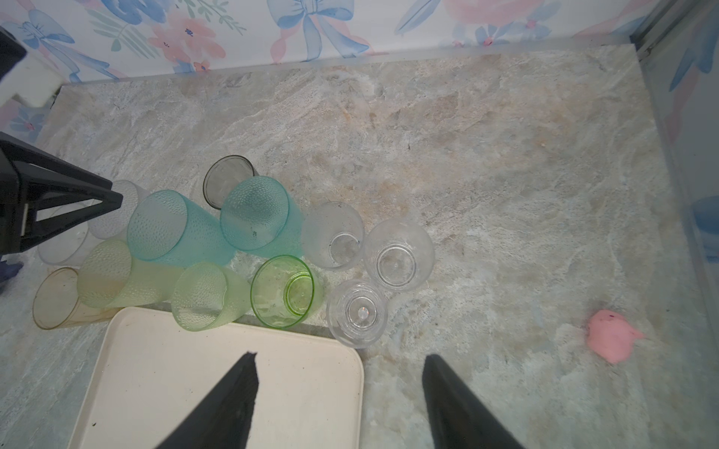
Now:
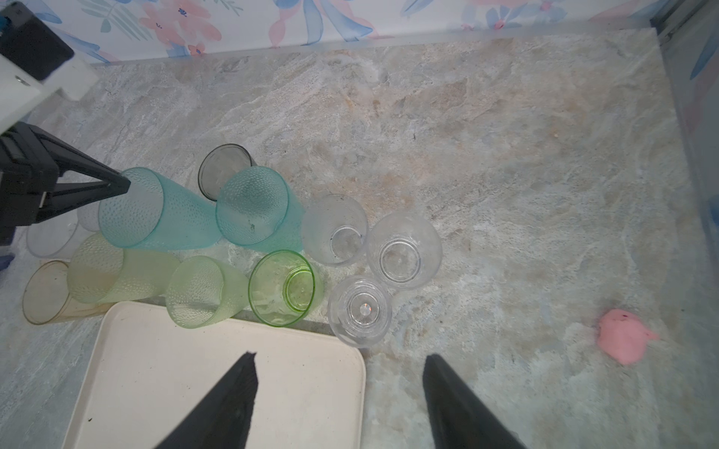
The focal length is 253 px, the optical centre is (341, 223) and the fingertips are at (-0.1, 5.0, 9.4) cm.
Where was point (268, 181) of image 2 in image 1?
[270, 190]
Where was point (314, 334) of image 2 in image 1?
[314, 337]
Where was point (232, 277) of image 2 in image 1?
[235, 282]
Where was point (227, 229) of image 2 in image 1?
[231, 236]
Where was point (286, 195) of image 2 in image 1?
[286, 203]
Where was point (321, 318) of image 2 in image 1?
[320, 321]
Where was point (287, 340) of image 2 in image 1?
[287, 343]
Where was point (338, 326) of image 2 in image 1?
[337, 329]
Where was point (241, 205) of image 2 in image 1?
[244, 212]
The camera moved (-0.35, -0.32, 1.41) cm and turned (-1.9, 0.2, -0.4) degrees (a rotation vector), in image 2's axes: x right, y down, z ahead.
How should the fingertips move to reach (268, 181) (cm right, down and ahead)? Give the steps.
In image 1: (270, 190)
Lens distortion: small
Without the rotation = (270, 190) rotated by (1.9, -0.2, 0.4) degrees = (269, 181)
Parallax in x = 269 - 268 = 1 px, too small to triangulate
Estimated depth ≈ 26.5 cm
Right of the camera ≈ -7.6 cm
Down from the camera ≈ -4.1 cm
From the fingertips = (right, down, depth) - fingertips = (-7.6, -4.1, 26.5) - (-0.1, 5.0, 9.4) = (-7.5, -9.1, 17.1) cm
Would closing now pinch that exact spot? no
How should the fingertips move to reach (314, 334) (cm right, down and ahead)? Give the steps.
In image 1: (314, 337)
Lens distortion: small
Without the rotation = (314, 337) rotated by (1.9, -0.2, 0.4) degrees = (313, 327)
Parallax in y = 327 - 334 = -7 px, too small to triangulate
Estimated depth ≈ 30.6 cm
Right of the camera ≈ -3.2 cm
Down from the camera ≈ 12.5 cm
From the fingertips = (right, down, depth) - fingertips = (-3.2, 12.5, 30.6) - (-0.1, 5.0, 9.4) = (-3.1, 7.5, 21.2) cm
Would closing now pinch that exact spot? no
